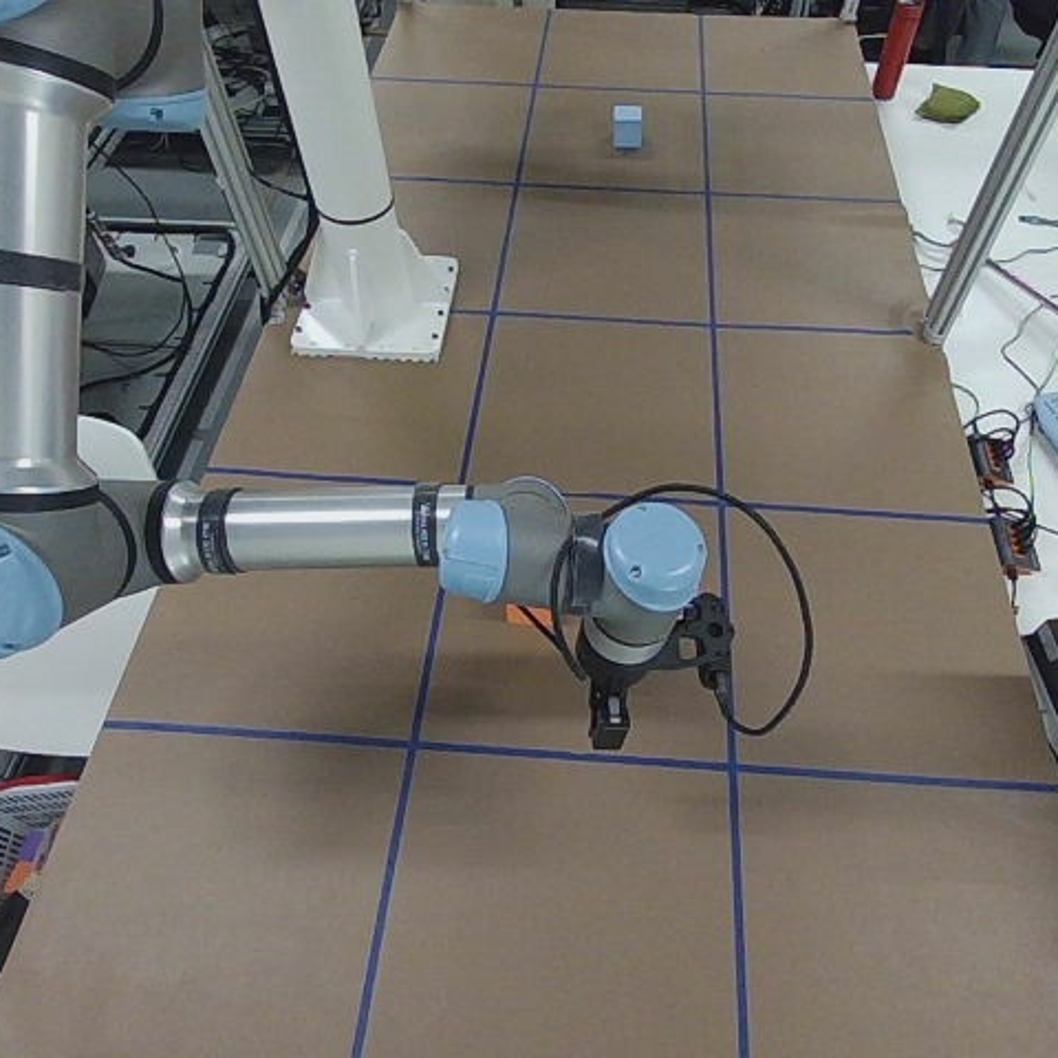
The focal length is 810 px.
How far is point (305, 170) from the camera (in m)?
1.22
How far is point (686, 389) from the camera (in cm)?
137.1
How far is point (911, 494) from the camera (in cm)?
124.7
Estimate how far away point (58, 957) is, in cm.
88.5
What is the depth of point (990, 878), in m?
0.93
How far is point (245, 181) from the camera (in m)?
1.28
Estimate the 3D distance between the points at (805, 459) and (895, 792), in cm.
52.1
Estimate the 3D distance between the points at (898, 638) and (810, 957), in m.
0.43
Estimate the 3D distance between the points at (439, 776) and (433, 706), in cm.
9.3
